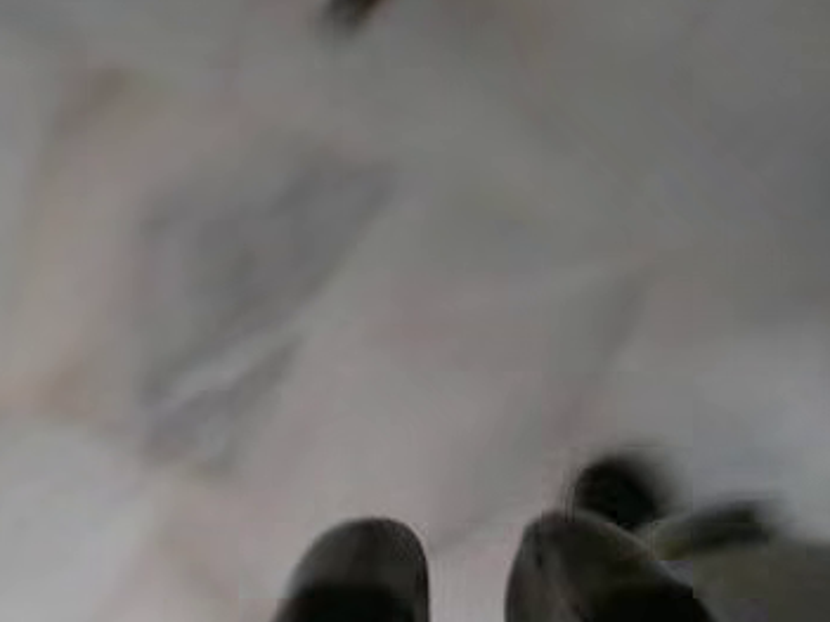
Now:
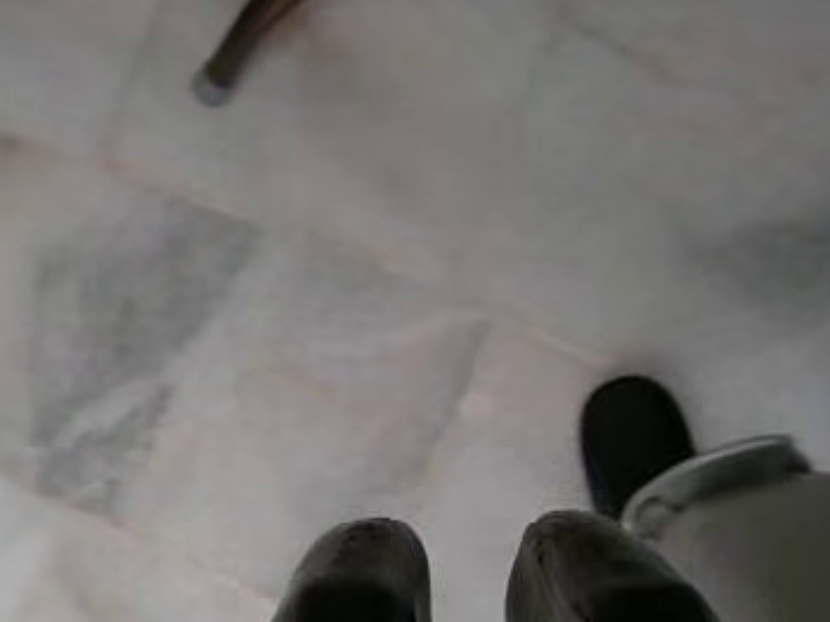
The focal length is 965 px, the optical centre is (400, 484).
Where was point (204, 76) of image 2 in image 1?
[334, 8]
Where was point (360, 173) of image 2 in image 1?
[507, 112]
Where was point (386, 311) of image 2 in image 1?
[535, 259]
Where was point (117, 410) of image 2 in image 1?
[234, 368]
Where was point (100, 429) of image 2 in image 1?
[216, 388]
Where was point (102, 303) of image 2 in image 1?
[219, 254]
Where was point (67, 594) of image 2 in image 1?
[178, 565]
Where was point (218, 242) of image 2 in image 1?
[348, 187]
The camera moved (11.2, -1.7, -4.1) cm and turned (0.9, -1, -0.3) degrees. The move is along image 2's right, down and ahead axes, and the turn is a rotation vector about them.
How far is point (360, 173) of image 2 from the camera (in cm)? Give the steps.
Same point in image 1: (507, 112)
Lens distortion: small
With the camera's turn undone = (507, 112) rotated by (-0.9, 1, 0.3) degrees = (525, 129)
Parallax in x = 525 - 360 = 165 px
Pixels from centre = 525 - 400 = 125 px
Depth = (focal length × move right - pixels from centre × move ahead) / parallax = (965 × 11.2 - 125 × (-4.1)) / 165 = (10808 - (-512.5)) / 165 = 11320.5 / 165 = 68.6 cm
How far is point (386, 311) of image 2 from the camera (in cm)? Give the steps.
Same point in image 1: (535, 259)
Lens distortion: small
With the camera's turn undone = (535, 259) rotated by (-0.9, 1, 0.3) degrees = (553, 275)
Parallax in x = 553 - 386 = 167 px
Pixels from centre = 553 - 400 = 153 px
Depth = (focal length × move right - pixels from centre × move ahead) / parallax = (965 × 11.2 - 153 × (-4.1)) / 167 = (10808 - (-627.3)) / 167 = 11435.3 / 167 = 68.5 cm
